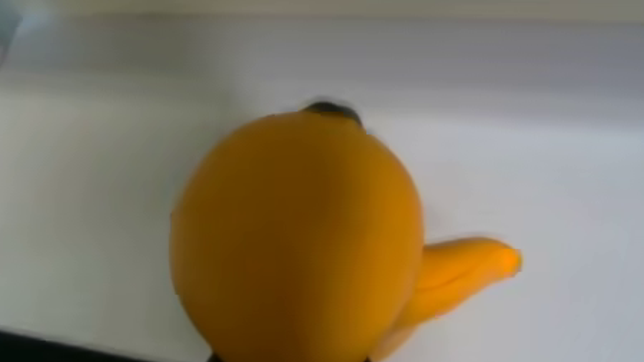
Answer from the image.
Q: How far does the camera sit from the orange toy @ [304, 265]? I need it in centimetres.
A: 7.5
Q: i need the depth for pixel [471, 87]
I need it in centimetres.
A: 24.2
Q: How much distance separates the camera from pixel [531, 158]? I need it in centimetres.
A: 22.5
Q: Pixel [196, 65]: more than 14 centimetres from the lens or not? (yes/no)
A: Yes.
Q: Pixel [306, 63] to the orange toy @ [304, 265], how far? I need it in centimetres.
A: 19.6
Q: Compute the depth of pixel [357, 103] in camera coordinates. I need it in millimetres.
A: 243
